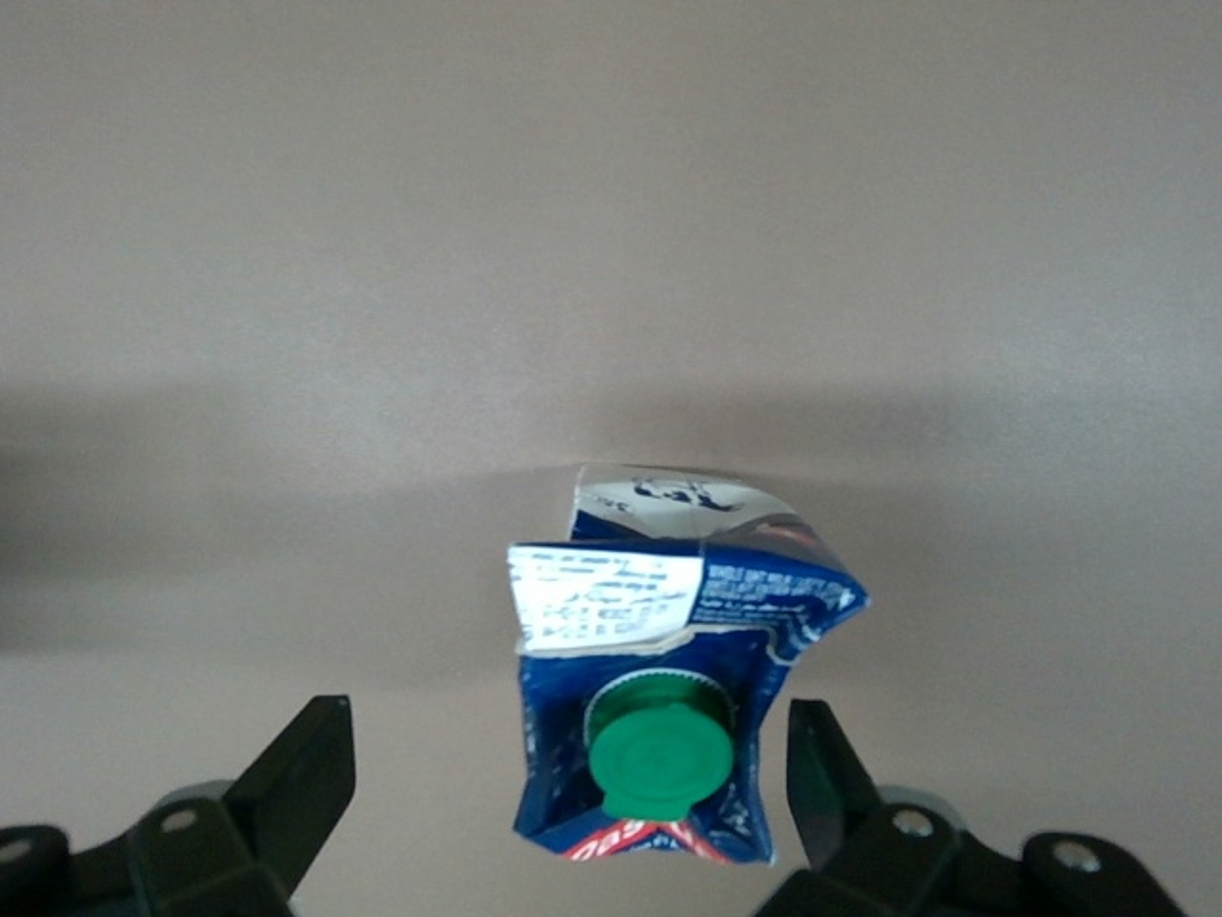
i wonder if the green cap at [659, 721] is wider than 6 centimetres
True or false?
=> false
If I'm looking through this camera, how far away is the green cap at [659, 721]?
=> It's about 14 centimetres away.
